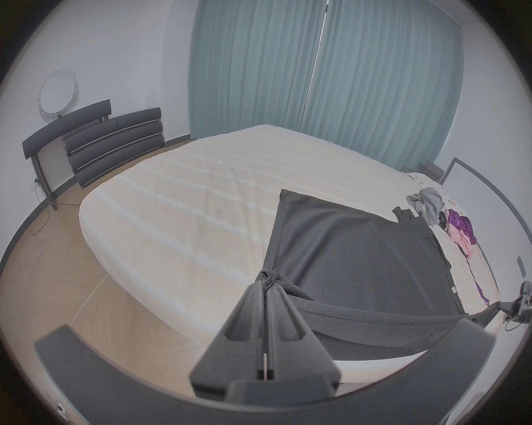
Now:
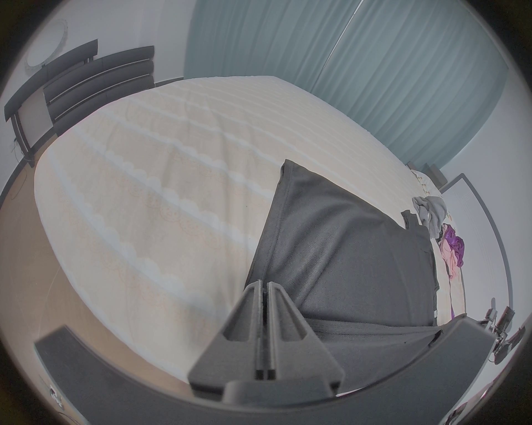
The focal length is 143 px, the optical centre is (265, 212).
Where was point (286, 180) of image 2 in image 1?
[283, 201]
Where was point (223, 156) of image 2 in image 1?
[239, 193]
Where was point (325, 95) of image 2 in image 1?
[313, 130]
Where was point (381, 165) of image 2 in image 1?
[368, 177]
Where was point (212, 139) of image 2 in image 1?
[230, 183]
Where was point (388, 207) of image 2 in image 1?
[376, 208]
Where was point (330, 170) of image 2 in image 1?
[317, 191]
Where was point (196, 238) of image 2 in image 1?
[231, 240]
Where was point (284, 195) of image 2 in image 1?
[283, 211]
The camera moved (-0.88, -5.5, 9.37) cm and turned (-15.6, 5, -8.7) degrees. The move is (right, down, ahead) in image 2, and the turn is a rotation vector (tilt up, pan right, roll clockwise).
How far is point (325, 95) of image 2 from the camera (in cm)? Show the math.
Same point in image 1: (313, 130)
Lens distortion: too large to triangulate
Depth ≈ 106.6 cm
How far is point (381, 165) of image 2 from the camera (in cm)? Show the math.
Same point in image 1: (368, 177)
Lens distortion: too large to triangulate
Depth ≈ 50.0 cm
